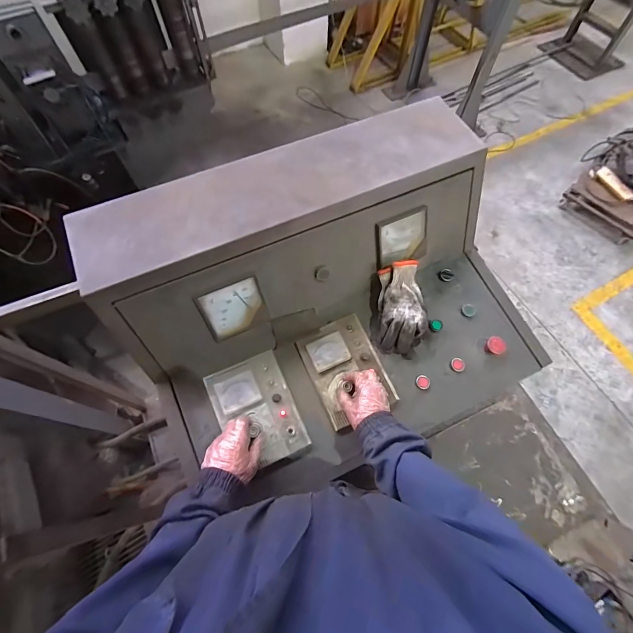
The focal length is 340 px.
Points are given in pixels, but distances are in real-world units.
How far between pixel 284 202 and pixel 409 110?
36.6 cm

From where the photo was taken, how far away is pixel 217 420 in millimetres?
644

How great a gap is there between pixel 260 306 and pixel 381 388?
280 mm

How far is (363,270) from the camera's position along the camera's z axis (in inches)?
28.82

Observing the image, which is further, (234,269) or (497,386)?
(497,386)

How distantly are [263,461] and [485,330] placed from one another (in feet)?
1.845

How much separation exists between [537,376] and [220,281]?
2437 millimetres

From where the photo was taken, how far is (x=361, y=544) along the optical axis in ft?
1.006

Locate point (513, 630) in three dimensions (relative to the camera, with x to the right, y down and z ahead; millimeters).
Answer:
(117, 187, 201)

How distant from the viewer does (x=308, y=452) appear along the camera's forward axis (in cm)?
65.6

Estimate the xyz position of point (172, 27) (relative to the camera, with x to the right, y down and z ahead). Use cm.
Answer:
(-87.0, -174.7, 204.2)

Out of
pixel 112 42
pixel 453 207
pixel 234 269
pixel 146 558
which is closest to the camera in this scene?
pixel 146 558

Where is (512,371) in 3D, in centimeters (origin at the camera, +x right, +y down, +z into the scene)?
(46.1, 12.8, 79.2)

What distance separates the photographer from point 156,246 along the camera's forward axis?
0.541 m

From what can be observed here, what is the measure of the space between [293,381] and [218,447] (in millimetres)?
198

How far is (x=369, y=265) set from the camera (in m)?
0.732

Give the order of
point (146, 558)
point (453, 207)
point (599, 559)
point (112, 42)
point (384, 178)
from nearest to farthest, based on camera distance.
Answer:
point (146, 558)
point (384, 178)
point (453, 207)
point (599, 559)
point (112, 42)

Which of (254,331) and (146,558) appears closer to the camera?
(146,558)

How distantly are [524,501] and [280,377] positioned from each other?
4.120 feet

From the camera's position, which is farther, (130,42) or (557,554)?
(130,42)

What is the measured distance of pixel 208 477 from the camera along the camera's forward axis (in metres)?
0.531

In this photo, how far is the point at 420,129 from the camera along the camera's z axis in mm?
716

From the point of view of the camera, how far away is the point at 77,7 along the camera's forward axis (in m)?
1.632
